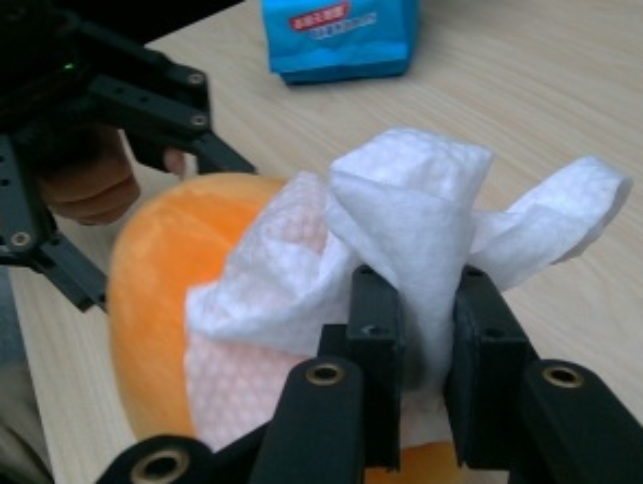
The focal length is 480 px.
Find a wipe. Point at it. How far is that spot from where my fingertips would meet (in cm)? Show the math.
Where the fingertips would meet: pixel (407, 290), depth ≈ 11.2 cm
Wipe: pixel (335, 40), depth ≈ 35.9 cm
Ahead = object depth - fingertip depth = 35.9 - 11.2 = 24.7 cm
Right of the fingertips ≈ -3.4 cm
Down from the fingertips ≈ -17.5 cm
Straight-line distance = √(ahead² + right² + down²) = √(24.7² + (-3.4)² + (-17.5)²) = 30.5 cm
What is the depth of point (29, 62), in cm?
18.4
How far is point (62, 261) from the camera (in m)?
0.163
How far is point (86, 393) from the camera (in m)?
0.235
